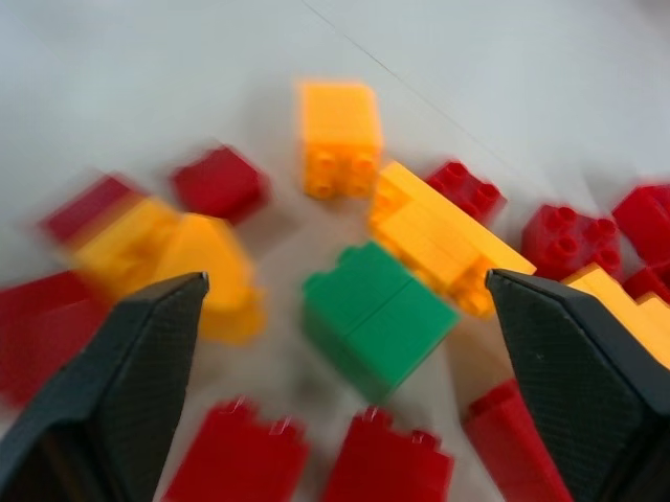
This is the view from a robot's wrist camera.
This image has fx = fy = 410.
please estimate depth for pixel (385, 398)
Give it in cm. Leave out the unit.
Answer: 12.6
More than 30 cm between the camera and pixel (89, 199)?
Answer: No.
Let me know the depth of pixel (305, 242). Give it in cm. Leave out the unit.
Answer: 17.1
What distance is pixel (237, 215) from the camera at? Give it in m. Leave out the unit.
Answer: 0.164
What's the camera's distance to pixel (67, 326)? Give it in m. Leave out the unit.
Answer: 0.114
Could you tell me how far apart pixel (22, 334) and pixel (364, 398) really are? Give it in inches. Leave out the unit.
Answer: 4.0
